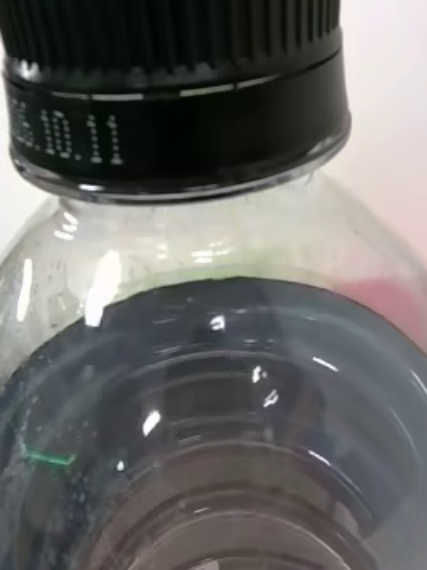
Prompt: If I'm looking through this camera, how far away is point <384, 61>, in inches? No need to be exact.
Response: I'd estimate 16 in.

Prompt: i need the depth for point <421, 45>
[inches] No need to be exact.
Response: It's 15 in away.

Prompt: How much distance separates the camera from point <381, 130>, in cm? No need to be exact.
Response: It's roughly 42 cm from the lens.

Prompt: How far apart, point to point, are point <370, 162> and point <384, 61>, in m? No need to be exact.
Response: Roughly 0.07 m in a straight line.

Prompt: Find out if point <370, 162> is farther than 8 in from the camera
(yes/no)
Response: Yes

